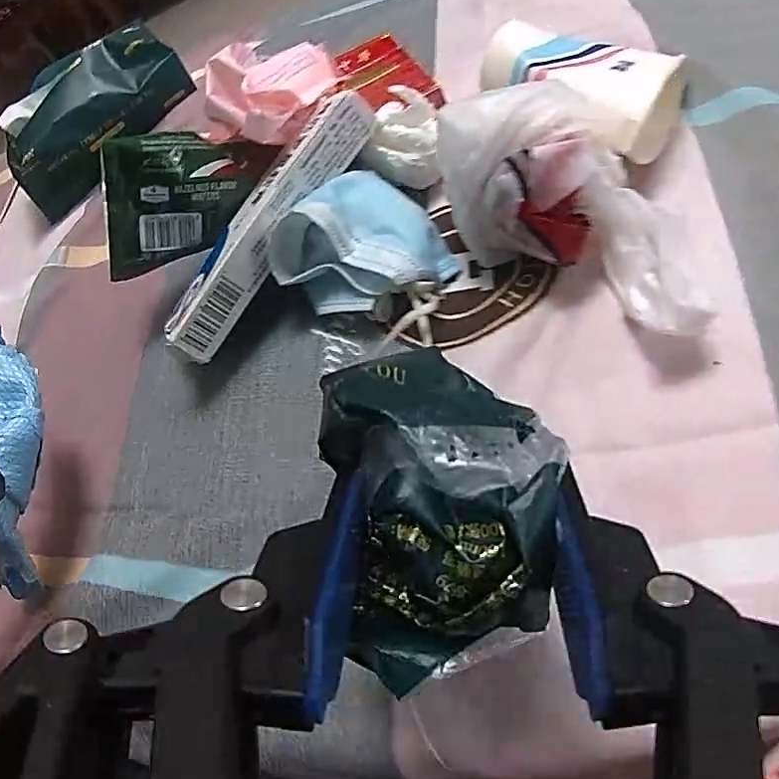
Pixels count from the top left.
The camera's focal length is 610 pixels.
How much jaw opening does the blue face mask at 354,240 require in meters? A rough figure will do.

0.06 m

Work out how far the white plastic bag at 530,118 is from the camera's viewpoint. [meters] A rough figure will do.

0.21 m

